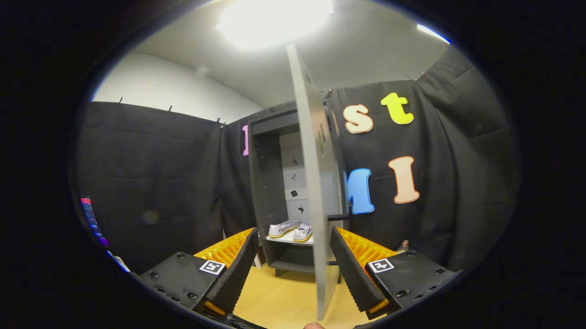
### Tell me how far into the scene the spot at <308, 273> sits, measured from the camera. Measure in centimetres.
I'd estimate 57.5 cm.

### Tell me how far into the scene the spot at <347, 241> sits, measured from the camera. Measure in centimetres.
I'd estimate 11.2 cm.

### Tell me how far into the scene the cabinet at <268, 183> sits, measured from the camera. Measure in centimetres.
I'd estimate 67.8 cm.

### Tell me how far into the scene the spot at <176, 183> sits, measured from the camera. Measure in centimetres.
I'd estimate 74.3 cm.

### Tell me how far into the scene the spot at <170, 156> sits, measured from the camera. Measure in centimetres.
I'd estimate 71.1 cm.

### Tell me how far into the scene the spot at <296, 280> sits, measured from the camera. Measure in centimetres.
I'd estimate 52.4 cm.

